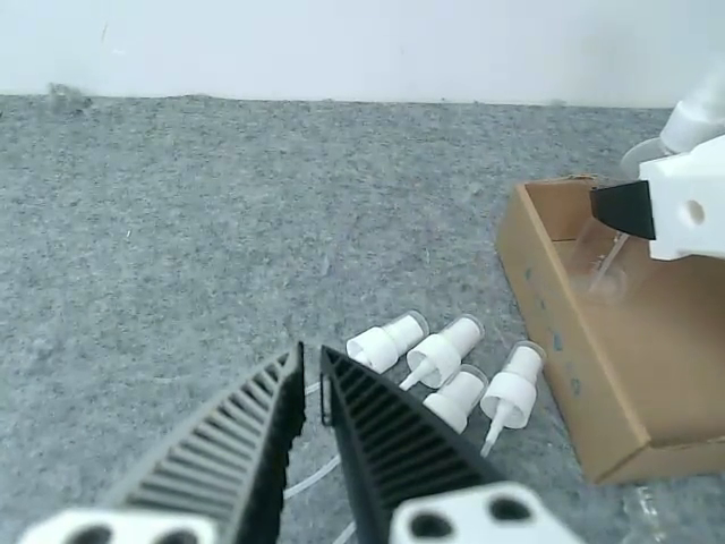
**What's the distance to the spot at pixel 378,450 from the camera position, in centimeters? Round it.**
approximately 9 centimeters

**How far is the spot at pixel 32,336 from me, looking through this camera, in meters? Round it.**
approximately 0.33 meters

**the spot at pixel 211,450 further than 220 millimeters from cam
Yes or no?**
no

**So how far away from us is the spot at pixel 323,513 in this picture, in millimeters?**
approximately 270 millimeters

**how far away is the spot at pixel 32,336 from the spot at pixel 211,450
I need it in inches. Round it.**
approximately 12 inches

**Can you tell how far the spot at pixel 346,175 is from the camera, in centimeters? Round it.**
approximately 44 centimeters

